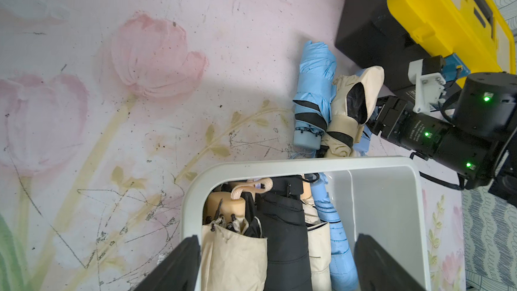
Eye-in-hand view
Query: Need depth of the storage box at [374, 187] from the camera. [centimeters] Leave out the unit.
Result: 31.5
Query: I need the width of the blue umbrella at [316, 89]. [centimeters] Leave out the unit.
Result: 6.6
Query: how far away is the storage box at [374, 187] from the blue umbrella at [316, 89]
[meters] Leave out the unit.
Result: 0.171
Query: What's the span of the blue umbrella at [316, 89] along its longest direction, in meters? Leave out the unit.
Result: 0.168
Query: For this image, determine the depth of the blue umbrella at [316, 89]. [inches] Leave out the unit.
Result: 13.0
